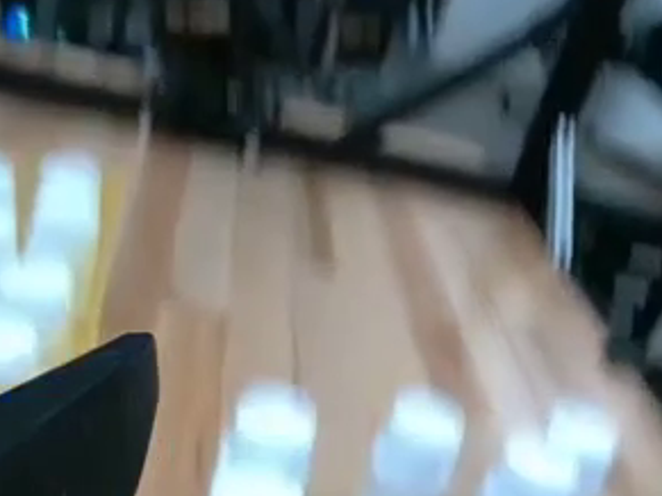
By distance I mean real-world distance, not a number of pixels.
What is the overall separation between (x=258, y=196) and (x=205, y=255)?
5.07 inches

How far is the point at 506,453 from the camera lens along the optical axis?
1.106ft

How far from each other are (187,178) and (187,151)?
2.39 inches

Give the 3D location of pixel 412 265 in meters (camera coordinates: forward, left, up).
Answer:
(0.633, -0.071, -0.015)

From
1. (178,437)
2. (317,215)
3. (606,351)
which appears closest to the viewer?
(178,437)

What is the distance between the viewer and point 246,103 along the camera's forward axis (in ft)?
2.486

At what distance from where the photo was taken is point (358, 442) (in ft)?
1.378

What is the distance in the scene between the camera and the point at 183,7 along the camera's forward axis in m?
0.548

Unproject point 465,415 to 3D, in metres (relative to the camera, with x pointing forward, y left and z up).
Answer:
(0.469, -0.086, -0.107)

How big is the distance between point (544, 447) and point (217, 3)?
15.40 inches

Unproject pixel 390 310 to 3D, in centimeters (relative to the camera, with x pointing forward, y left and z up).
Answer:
(55.8, -4.5, -4.7)

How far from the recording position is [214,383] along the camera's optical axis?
0.435 meters

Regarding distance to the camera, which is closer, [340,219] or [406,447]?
[406,447]

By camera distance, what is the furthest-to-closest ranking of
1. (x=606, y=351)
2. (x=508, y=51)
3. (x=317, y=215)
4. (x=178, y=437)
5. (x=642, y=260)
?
(x=642, y=260)
(x=508, y=51)
(x=317, y=215)
(x=606, y=351)
(x=178, y=437)

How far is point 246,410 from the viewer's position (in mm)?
315

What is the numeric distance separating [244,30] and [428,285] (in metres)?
0.249

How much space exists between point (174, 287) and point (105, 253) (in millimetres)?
53

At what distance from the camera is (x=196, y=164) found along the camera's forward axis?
2.303 ft

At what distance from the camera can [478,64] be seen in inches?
29.53

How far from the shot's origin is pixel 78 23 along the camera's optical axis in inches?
86.47

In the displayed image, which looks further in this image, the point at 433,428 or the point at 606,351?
the point at 606,351

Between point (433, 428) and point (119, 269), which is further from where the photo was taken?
point (119, 269)

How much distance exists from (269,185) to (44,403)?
62.4 centimetres
